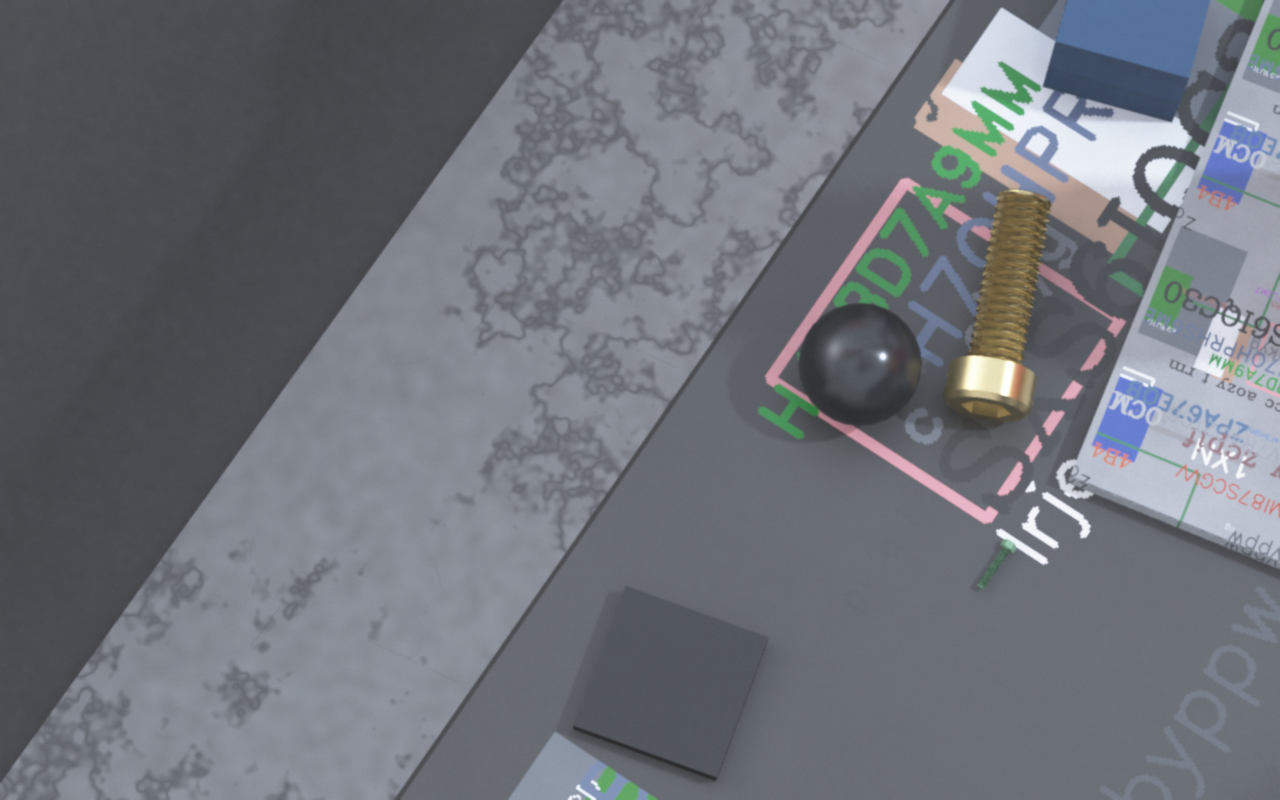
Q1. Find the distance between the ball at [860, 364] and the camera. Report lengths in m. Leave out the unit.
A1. 1.66

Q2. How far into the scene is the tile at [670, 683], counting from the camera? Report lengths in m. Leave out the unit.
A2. 1.66

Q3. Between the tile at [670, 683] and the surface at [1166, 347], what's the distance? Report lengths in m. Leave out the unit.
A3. 0.21

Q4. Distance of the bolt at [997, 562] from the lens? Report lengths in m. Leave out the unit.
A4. 1.68

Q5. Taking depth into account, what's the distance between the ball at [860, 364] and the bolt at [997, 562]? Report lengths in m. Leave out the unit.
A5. 0.09

